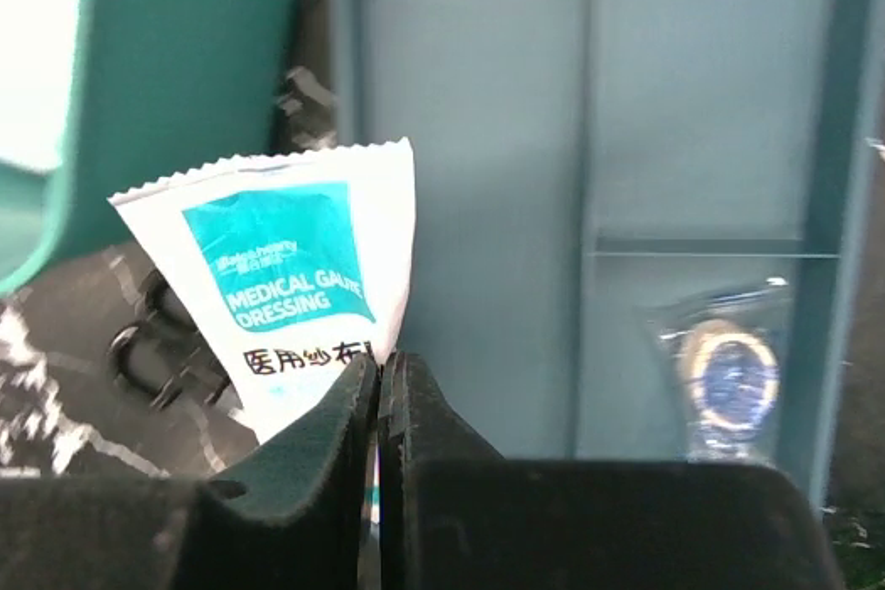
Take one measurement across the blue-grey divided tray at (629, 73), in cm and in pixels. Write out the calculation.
Actual span ≈ 15.9 cm
Opposite edges: (340, 118), (867, 194)
Span in the image = sqrt((867 - 340)^2 + (194 - 118)^2) = 532 px
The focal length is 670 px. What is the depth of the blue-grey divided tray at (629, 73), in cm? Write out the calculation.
Depth = focal length * actual span / span in the image = 670 * 15.9 / 532 = 20.0 cm
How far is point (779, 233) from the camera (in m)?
0.220
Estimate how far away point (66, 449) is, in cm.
27.5
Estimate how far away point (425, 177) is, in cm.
23.2
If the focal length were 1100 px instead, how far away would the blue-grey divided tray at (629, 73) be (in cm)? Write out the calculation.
Depth = focal length * actual span / span in the image = 1100 * 15.9 / 532 = 32.9 cm
